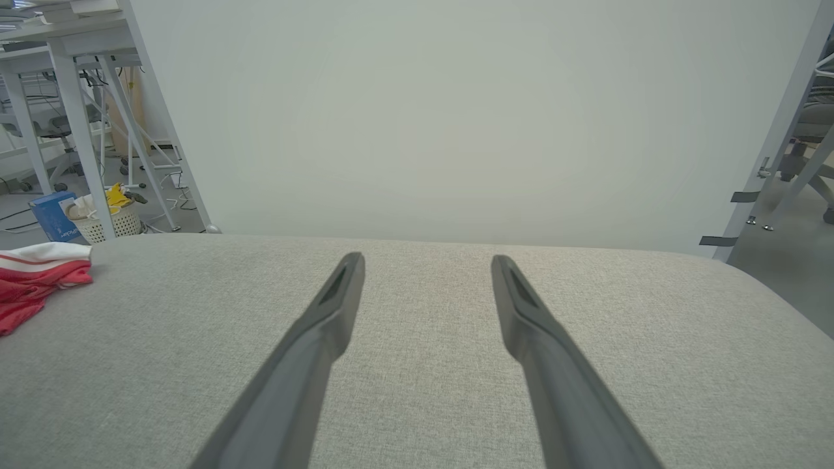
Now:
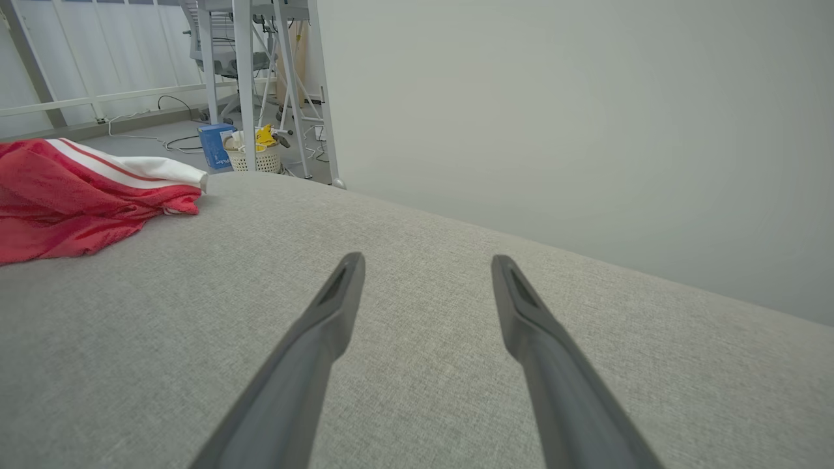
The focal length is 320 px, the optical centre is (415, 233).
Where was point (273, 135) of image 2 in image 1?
[126, 194]
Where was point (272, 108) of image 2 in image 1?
[114, 162]
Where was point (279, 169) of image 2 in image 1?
[140, 228]
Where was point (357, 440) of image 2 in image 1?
[257, 361]
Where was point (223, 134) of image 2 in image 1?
[63, 203]
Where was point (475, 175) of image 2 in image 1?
[330, 199]
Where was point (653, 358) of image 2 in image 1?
[416, 283]
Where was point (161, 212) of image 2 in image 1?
[58, 288]
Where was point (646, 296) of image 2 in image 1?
[424, 254]
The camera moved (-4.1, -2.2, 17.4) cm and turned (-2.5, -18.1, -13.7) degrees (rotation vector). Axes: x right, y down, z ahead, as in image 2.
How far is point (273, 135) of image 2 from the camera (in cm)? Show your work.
In image 1: (126, 194)
Lens distortion: too large to triangulate
Depth ≈ 148.1 cm
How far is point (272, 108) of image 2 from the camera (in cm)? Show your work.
In image 1: (114, 162)
Lens distortion: too large to triangulate
Depth ≈ 261.8 cm
